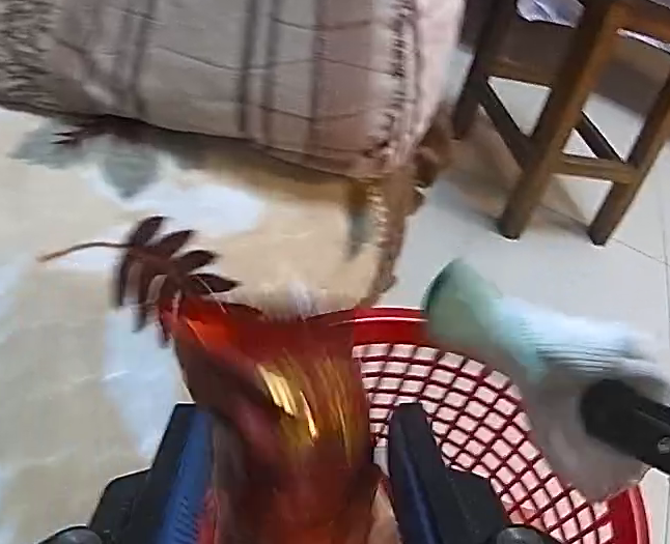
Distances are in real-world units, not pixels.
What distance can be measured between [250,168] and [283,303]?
0.328 ft

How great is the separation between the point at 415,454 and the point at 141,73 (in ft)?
1.046

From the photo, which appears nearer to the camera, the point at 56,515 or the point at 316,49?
the point at 56,515

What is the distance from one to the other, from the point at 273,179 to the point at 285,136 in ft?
0.119

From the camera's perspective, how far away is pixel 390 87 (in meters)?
0.352

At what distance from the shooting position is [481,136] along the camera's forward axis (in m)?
1.314

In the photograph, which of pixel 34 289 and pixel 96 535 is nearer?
pixel 96 535

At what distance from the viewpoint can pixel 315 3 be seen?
335 millimetres

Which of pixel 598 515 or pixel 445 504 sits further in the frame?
pixel 598 515

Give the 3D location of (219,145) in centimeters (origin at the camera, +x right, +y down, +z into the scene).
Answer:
(-7.3, -8.0, 39.4)

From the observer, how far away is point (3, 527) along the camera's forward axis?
210 millimetres

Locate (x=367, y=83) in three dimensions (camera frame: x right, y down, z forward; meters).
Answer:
(0.019, -0.105, 0.345)

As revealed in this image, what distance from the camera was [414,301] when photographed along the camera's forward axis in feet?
3.100

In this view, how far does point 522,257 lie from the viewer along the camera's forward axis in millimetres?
1068

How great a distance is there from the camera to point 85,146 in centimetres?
36.4

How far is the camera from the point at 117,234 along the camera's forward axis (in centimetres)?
31.8

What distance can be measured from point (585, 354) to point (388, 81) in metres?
0.208

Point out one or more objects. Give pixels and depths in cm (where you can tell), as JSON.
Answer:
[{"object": "crinkled red-orange foil wrapper", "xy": [295, 460], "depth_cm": 11.0}, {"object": "red mesh basket", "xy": [512, 398]}]
